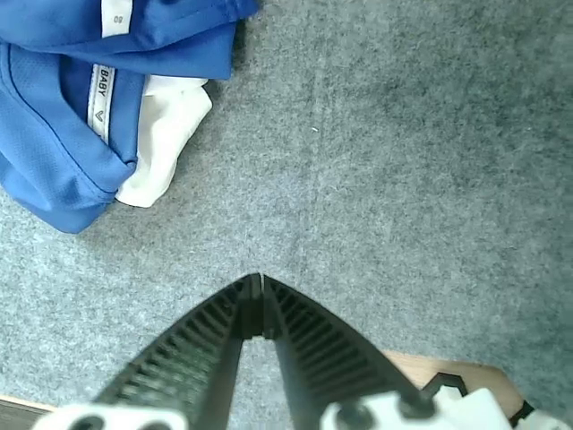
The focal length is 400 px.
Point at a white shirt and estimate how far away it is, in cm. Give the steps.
Position in the image: (166, 133)
Endpoints: (148, 207), (184, 78)
Size in the image = √((184 - 148)² + (207 - 78)²) = 134 px
Actual size ≈ 7.6 cm
Depth = focal length × actual size / size in the image = 400 × 7.6 / 134 = 22.7 cm
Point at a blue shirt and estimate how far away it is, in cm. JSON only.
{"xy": [72, 108], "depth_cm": 20.0}
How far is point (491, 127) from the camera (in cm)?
21.6
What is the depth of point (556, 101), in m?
0.21
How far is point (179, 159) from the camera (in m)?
0.25
